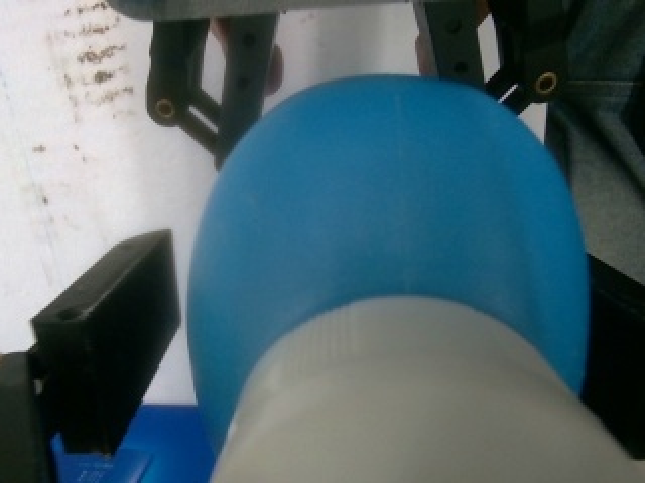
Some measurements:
nearest to cam (the spot at pixel 194,155|the spot at pixel 541,184) ... spot at pixel 541,184
which nearer the spot at pixel 127,331 vs the spot at pixel 434,405 ... spot at pixel 434,405
point-to-point distance the spot at pixel 541,184–the spot at pixel 410,123 (centimetres) ... 2.3
